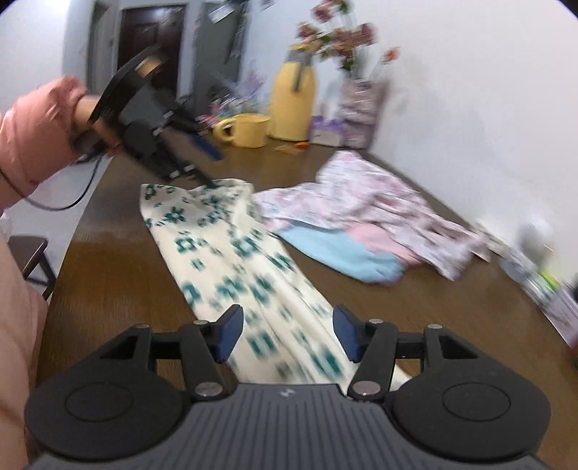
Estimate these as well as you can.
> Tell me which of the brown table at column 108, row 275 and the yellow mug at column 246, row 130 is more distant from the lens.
the yellow mug
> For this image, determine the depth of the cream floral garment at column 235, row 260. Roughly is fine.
31 centimetres
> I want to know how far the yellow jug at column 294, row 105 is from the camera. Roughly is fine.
73 centimetres
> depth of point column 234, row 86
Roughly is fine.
228 centimetres
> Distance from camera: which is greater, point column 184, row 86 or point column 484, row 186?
point column 184, row 86
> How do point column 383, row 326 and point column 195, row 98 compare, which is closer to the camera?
point column 383, row 326
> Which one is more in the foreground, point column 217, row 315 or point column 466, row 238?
point column 217, row 315
